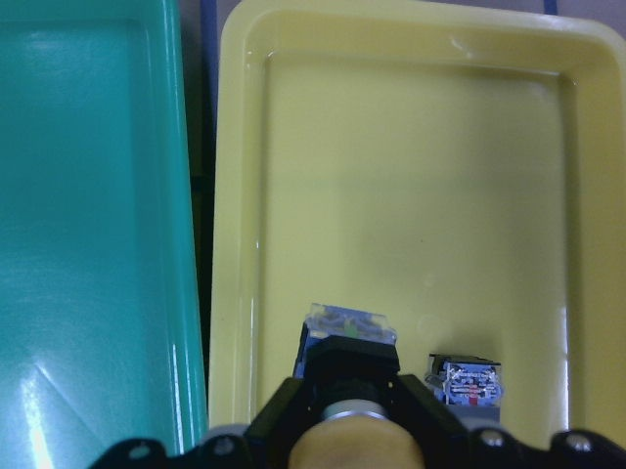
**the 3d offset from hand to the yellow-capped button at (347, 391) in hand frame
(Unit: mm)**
Left: 2 millimetres, then up: 11 millimetres, then back: 18 millimetres

